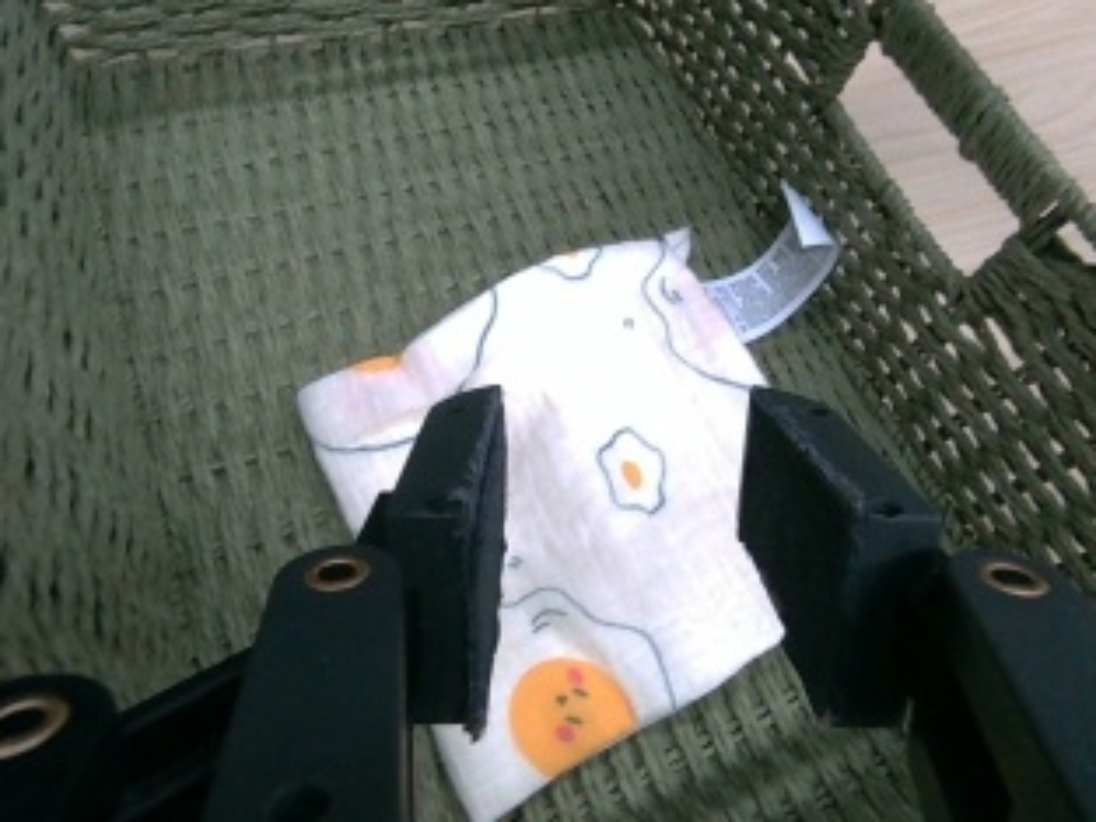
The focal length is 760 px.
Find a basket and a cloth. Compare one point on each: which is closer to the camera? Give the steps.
Basket: at (229, 173), depth ≈ 29.8 cm
Cloth: at (635, 610), depth ≈ 23.0 cm
Comparison: 23.0 < 29.8
Answer: cloth
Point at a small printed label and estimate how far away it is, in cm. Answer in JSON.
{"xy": [765, 292], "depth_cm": 30.1}
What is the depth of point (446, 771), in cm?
21.5
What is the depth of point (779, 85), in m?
0.286
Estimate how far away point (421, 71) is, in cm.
33.6
